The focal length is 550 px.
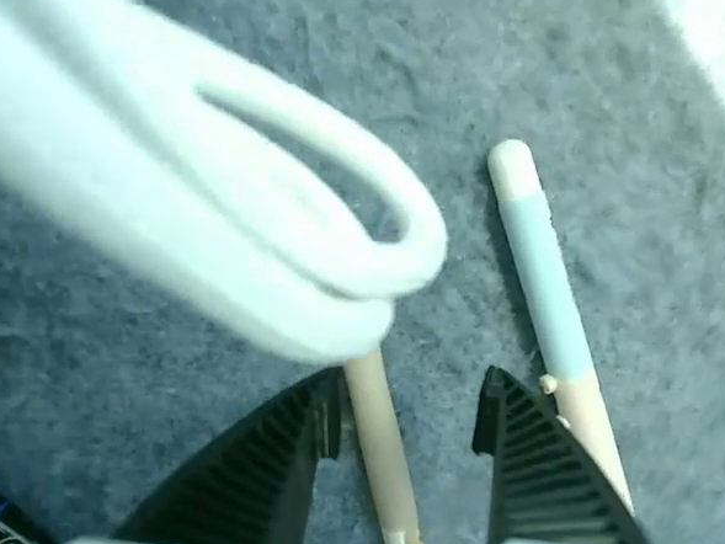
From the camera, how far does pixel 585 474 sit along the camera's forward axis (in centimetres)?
9.2

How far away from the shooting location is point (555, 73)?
145mm

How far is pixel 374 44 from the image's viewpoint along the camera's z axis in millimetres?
142

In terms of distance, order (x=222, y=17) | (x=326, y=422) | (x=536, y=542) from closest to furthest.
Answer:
1. (x=536, y=542)
2. (x=326, y=422)
3. (x=222, y=17)

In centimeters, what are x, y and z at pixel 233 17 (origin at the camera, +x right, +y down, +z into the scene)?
(-3.2, -6.3, 13.9)

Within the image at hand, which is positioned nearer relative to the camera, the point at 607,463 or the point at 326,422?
the point at 326,422

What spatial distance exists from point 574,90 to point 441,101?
1.40 inches

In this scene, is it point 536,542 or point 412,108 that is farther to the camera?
point 412,108

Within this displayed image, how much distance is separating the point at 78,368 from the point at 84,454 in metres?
0.02

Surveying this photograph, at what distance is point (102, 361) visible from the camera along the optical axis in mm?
146

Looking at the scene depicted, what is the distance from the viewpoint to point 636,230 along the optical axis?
150mm

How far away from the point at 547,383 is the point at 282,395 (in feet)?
0.23

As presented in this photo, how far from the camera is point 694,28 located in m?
0.15

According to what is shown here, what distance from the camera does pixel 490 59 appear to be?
144mm

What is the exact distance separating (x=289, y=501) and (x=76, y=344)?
82mm

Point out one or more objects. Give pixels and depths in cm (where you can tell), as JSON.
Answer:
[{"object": "beige pencil", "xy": [385, 476], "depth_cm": 14.5}, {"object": "pale blue band", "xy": [553, 305]}]

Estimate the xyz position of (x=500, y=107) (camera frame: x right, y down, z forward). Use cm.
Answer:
(3.6, -4.3, 14.5)

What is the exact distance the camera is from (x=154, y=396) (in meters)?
0.15
